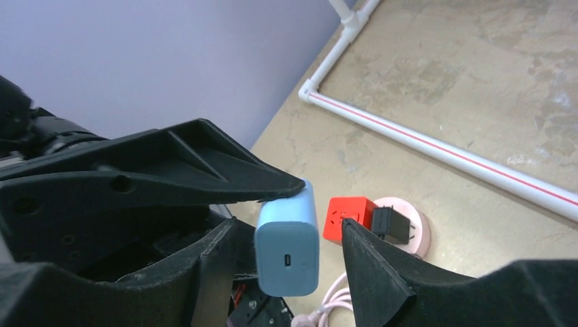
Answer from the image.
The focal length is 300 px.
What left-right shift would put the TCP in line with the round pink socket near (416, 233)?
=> right: 15.7 centimeters
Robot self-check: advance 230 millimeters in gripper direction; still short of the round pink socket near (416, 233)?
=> no
